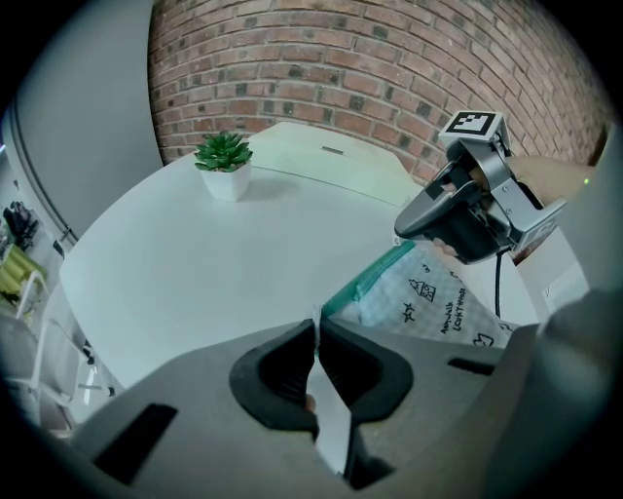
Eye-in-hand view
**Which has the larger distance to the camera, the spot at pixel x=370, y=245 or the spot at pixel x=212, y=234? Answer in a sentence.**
The spot at pixel x=370, y=245 is deeper.

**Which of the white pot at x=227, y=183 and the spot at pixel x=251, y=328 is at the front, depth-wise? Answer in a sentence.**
The spot at pixel x=251, y=328 is nearer.

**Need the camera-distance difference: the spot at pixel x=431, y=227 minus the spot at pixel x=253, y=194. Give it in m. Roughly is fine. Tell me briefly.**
Just about -0.06 m.

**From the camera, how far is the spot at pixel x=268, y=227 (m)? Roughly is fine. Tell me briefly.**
Around 0.17 m.

